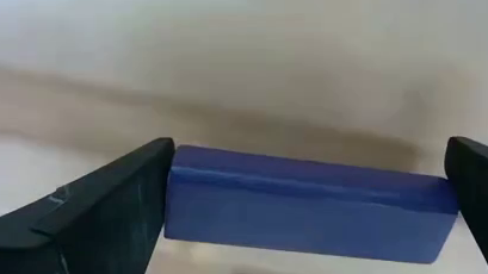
Along its longest axis, the blue-purple block measures 74 mm.
The blue-purple block is approximately 25 mm in width.
The camera sees the blue-purple block at a depth of 98 mm.
